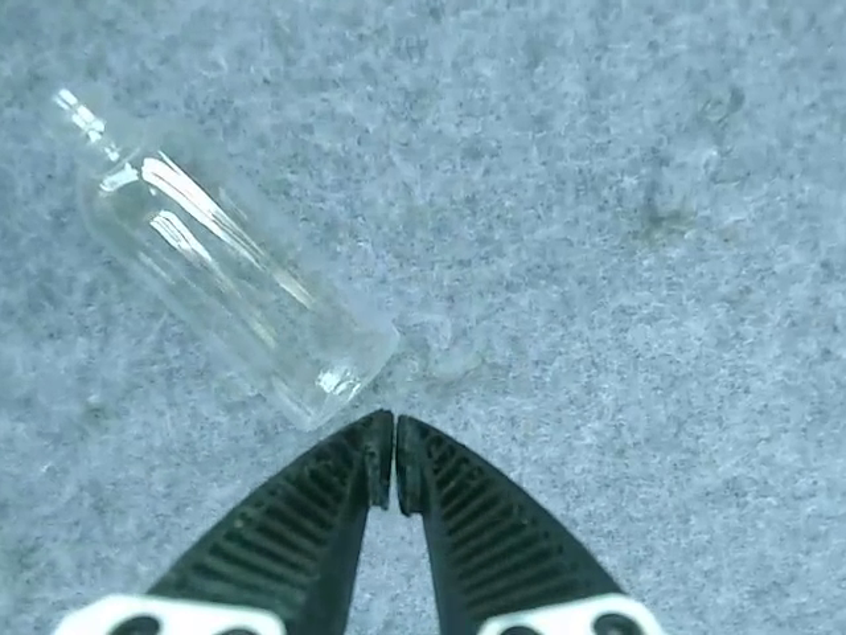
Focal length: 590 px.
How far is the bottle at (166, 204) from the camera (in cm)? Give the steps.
True size ≈ 13.0 cm
Edges: (50, 98), (364, 385)
Apparent size = √((364 - 50)² + (385 - 98)²) = 425 px
Distance = focal length × true size / apparent size = 590 × 13.0 / 425 = 18.0 cm
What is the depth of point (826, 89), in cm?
17.8
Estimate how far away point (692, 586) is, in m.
0.224
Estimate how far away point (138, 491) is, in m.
0.213
